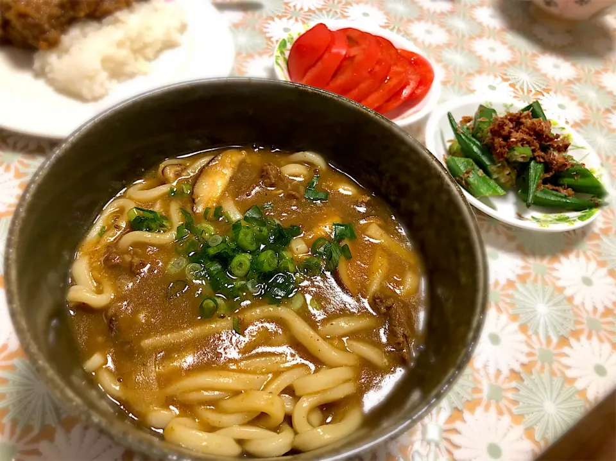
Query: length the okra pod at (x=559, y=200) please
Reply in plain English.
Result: At full length, the okra pod at (x=559, y=200) measures close to 1.9 inches.
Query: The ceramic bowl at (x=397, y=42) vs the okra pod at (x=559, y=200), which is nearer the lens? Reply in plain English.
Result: Between the ceramic bowl at (x=397, y=42) and the okra pod at (x=559, y=200), the one more in the foreground is the okra pod.
